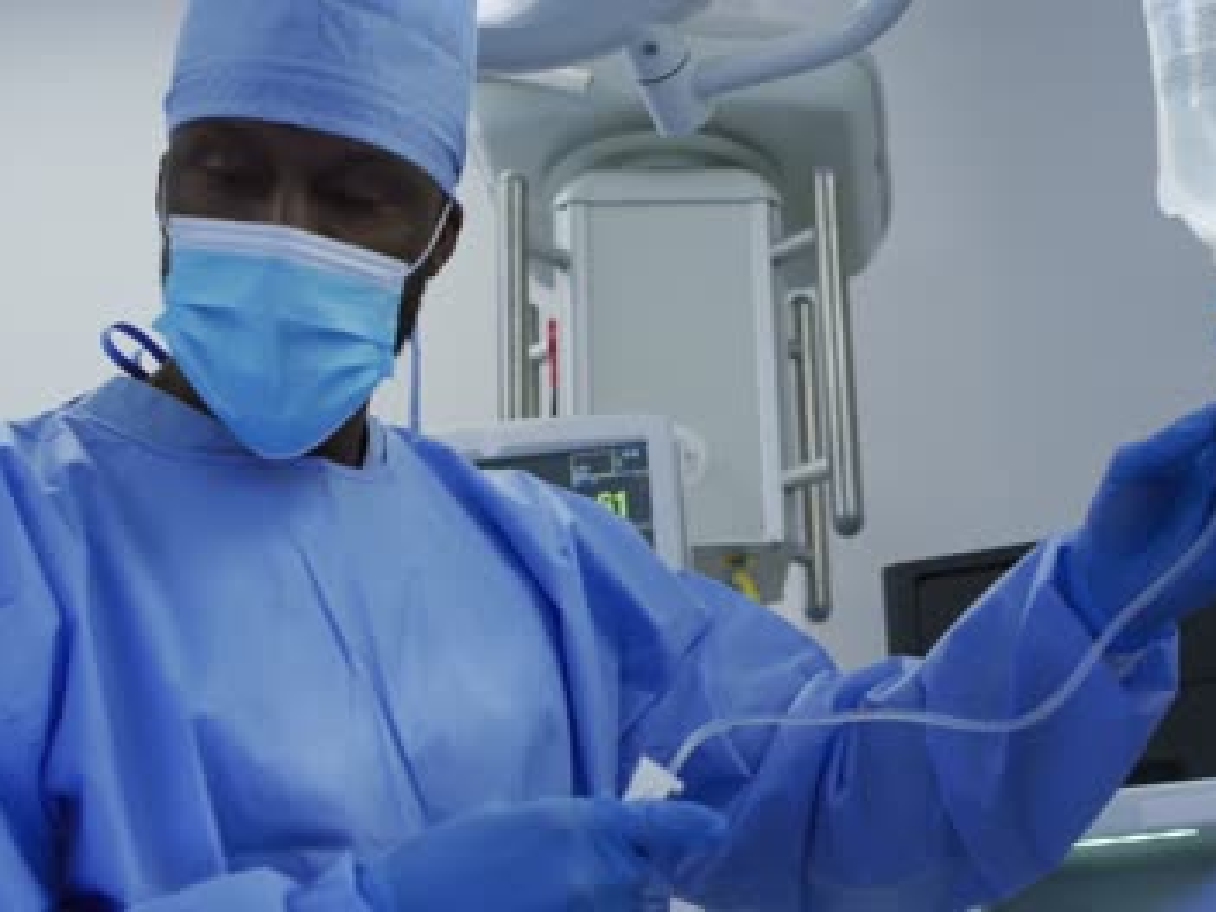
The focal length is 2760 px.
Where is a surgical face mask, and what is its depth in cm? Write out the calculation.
Position in the image: (281, 326)
Edges: (167, 278), (385, 374)
Apparent span = sqrt((385 - 167)**2 + (374 - 278)**2) = 238 px
Physical span ~ 14.9 cm
Distance from the camera = focal length * physical span / apparent span = 2760 * 14.9 / 238 = 172.8 cm
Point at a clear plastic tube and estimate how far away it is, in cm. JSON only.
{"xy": [1076, 675], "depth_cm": 160.8}
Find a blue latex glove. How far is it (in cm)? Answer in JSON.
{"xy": [1183, 509], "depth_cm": 159.2}
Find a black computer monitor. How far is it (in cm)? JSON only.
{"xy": [1214, 665], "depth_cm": 227.0}
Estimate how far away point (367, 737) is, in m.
1.621
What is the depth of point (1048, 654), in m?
1.625
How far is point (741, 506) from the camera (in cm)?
258.9
